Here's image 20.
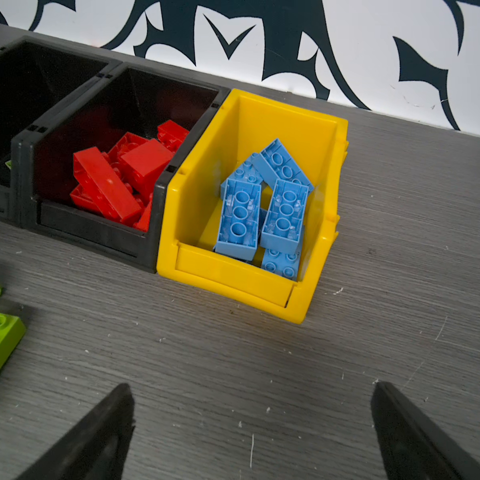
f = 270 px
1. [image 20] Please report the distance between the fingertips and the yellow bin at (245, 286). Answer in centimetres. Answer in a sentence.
The yellow bin at (245, 286) sits 11.2 cm from the gripper's fingertips.
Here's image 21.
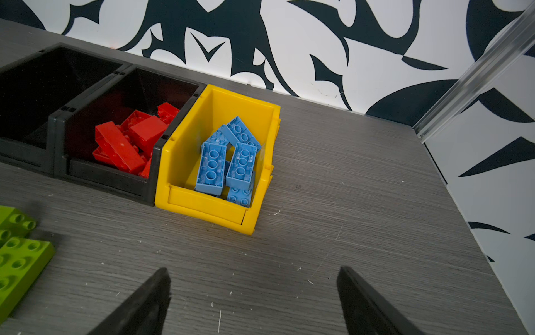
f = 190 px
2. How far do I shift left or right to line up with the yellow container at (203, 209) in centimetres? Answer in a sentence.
Seen from the wrist camera, the yellow container at (203, 209) is offset from the fingertips by 6.0 cm left.
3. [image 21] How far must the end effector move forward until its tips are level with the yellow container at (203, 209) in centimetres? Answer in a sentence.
Depth-wise, along the approach, the yellow container at (203, 209) lies in front of the fingers by 11.5 cm.
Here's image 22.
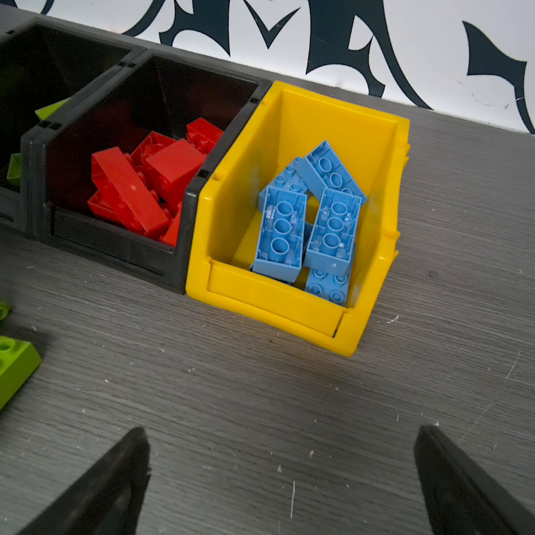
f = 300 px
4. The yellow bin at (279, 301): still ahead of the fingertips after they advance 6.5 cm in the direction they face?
yes
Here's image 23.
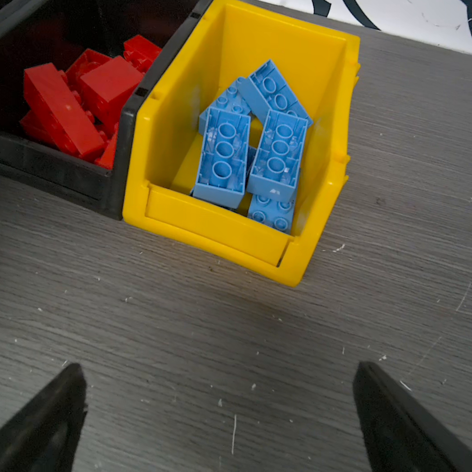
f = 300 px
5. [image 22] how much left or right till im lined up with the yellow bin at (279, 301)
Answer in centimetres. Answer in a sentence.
For the fingers to line up with the yellow bin at (279, 301), the hand should shift 0.3 cm left.
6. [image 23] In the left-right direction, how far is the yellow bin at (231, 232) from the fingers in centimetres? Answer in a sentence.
The side-to-side move that centers the gripper on the yellow bin at (231, 232) is 0.7 cm right.
